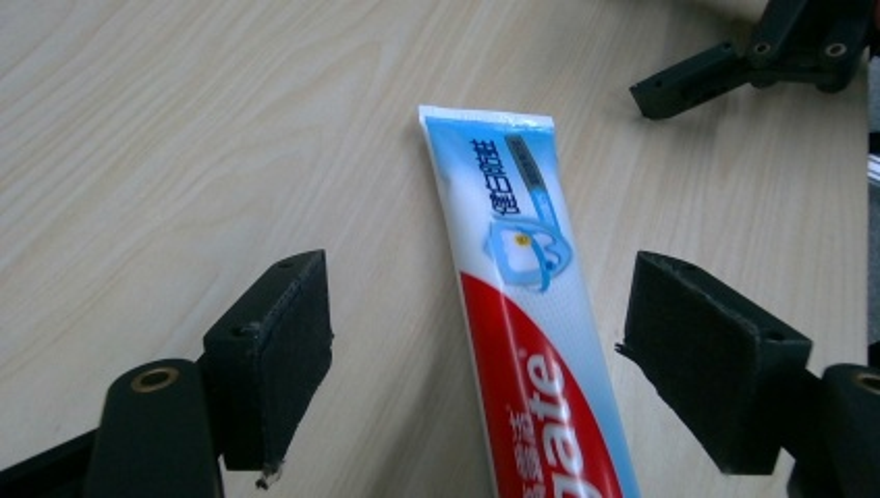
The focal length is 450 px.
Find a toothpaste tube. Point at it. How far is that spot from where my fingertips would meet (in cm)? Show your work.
Where the fingertips would meet: at (478, 279), depth ≈ 11.4 cm
Toothpaste tube: at (555, 430), depth ≈ 11.5 cm
Forward = object depth - fingertip depth = 11.5 - 11.4 = 0.1 cm
Right of the fingertips ≈ 2.0 cm
Down from the fingertips ≈ 3.9 cm
Straight-line distance = √(forward² + right² + down²) = √(0.1² + 2.0² + 3.9²) = 4.4 cm
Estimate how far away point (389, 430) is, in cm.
14.0
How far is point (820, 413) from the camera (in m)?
0.06
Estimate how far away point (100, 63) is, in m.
0.19
